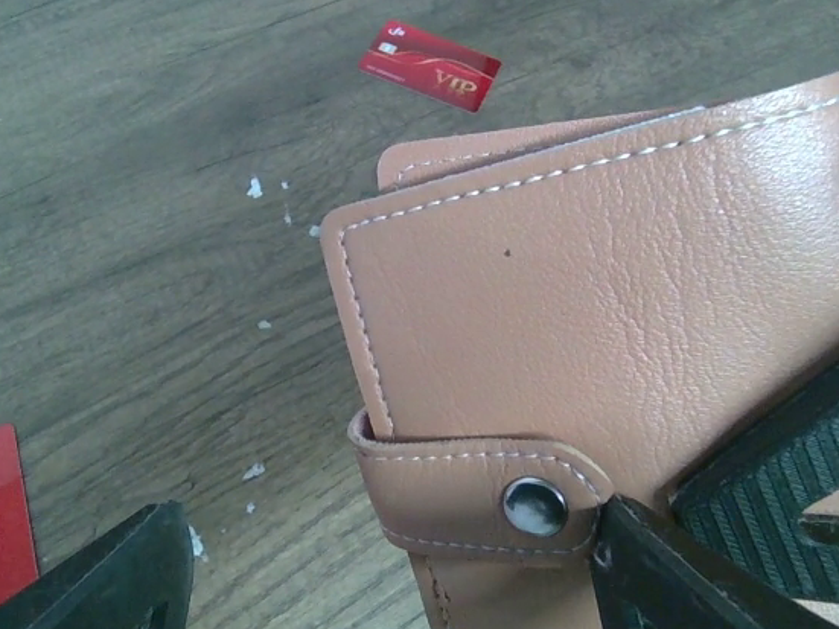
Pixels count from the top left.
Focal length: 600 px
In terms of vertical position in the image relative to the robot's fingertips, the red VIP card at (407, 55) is further up.
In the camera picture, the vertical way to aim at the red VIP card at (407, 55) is up.
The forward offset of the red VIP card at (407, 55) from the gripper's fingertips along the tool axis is 37cm.
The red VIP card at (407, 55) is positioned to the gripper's right.
